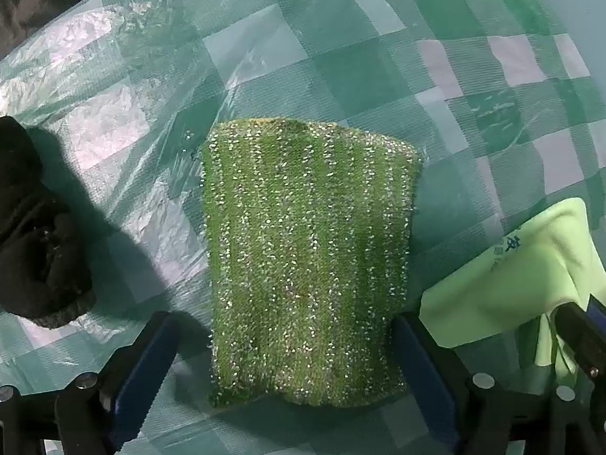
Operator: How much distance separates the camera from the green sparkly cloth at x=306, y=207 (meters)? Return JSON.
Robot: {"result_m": 0.106}
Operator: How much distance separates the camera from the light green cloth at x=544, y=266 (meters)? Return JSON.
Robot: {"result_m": 0.104}
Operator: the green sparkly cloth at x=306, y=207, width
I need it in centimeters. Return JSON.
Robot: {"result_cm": 7.2}
